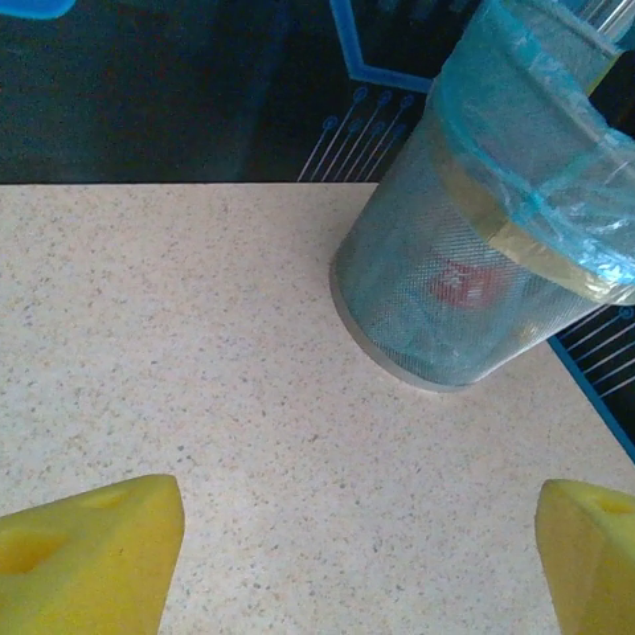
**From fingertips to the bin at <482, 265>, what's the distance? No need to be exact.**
33 cm.

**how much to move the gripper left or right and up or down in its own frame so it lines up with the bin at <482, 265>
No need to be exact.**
Right: 9 cm; down: 7 cm.

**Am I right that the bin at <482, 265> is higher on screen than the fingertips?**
Yes.

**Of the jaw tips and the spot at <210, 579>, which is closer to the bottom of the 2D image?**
The spot at <210, 579>.

